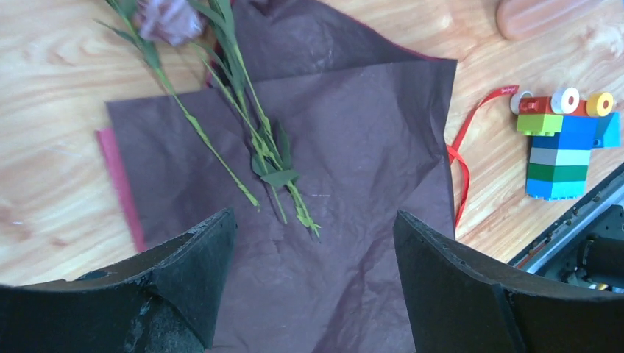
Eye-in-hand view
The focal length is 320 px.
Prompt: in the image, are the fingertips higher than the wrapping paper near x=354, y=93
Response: No.

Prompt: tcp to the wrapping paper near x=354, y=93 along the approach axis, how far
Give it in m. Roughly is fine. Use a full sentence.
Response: Along the gripper's pointing direction, the wrapping paper near x=354, y=93 lies ahead of the fingertips by 0.15 m.

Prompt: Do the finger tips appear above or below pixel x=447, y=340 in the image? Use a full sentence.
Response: The finger tips appear above pixel x=447, y=340 in the image.

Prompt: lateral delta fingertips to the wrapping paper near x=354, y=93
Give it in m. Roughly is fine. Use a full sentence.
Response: For the fingers to line up with the wrapping paper near x=354, y=93, the hand should shift 0.03 m to the right.

